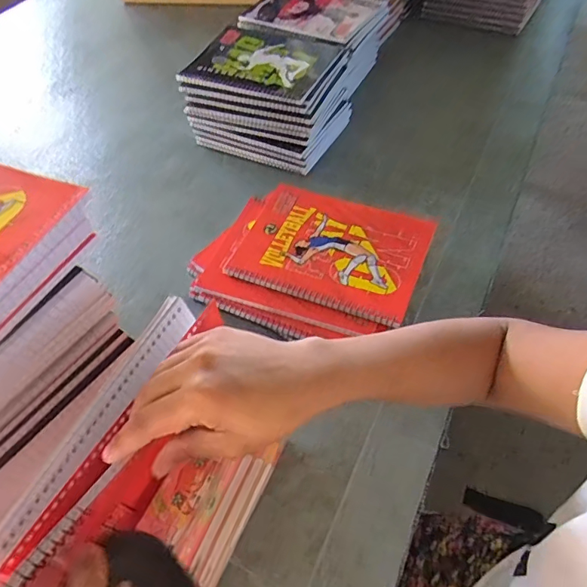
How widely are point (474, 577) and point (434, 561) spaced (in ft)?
0.188

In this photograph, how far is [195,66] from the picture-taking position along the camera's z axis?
0.670m

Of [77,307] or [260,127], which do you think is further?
[260,127]

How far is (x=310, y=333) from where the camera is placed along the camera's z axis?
0.475 metres

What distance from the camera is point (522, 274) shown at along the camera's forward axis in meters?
1.883

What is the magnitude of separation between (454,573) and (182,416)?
1.320 feet

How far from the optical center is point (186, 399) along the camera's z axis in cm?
25.1

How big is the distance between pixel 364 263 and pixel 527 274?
1.624 meters

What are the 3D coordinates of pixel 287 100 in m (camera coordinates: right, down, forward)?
(-0.007, -0.254, 0.620)

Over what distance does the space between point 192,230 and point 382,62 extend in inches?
21.68

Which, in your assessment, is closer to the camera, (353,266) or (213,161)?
(353,266)

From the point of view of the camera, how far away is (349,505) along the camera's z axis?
0.425m

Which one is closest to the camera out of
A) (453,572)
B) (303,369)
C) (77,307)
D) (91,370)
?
(303,369)

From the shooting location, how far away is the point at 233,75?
2.164 ft

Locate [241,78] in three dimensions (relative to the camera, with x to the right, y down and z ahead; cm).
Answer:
(-7.3, -29.8, 65.3)

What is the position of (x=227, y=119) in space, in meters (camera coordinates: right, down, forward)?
(-0.094, -0.248, 0.673)

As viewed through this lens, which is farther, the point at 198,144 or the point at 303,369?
the point at 198,144

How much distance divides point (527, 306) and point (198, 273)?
5.964 feet

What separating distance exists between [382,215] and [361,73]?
0.493m

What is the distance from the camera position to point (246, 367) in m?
0.267

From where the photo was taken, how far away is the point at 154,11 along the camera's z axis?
1143 mm

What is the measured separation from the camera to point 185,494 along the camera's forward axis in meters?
0.325

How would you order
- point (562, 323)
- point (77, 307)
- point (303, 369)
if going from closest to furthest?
point (303, 369) < point (77, 307) < point (562, 323)
